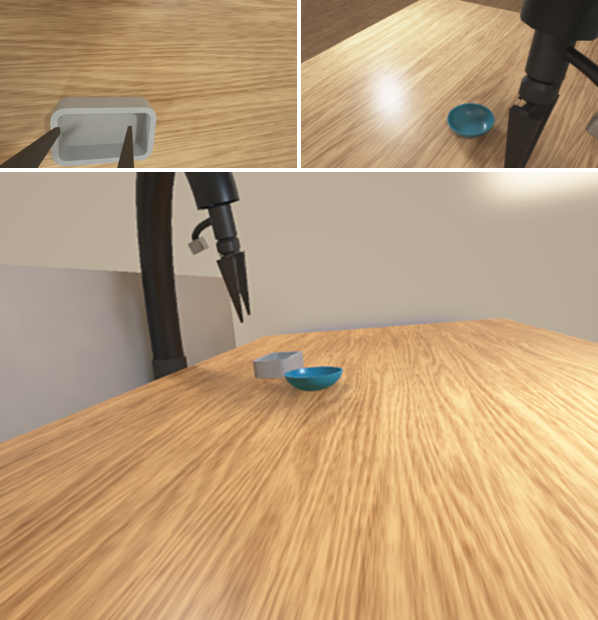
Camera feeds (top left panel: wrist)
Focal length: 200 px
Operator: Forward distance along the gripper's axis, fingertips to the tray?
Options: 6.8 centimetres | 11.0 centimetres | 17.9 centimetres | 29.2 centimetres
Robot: 11.0 centimetres
